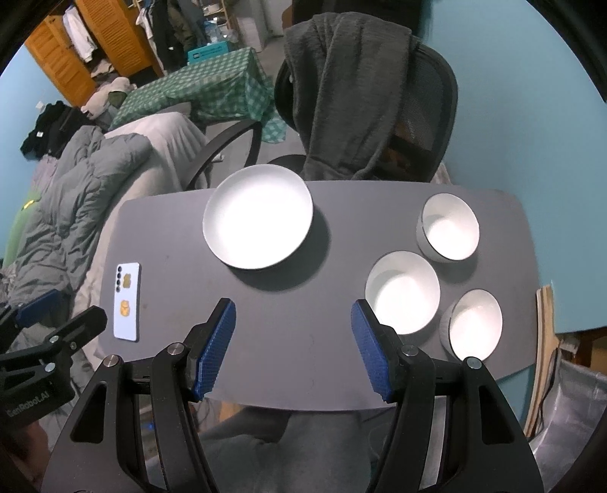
> Before the grasp: does the large round white plate fit within a 8.7 centimetres grip aperture? Reply YES or NO.
NO
> Which has the lower depth value, the grey rounded worktop or the dark grey fleece garment? Tell me briefly.
The grey rounded worktop, by the look of it.
> So how far away from us is the large round white plate in this picture (cm)? Tell me briefly.
35.3 centimetres.
> I need the actual distance from the large round white plate at pixel [258, 216] to the dark grey fleece garment at pixel [349, 91], not the on-screen one. Use cm. Answer in a sentence.
That's roughly 32.4 centimetres.
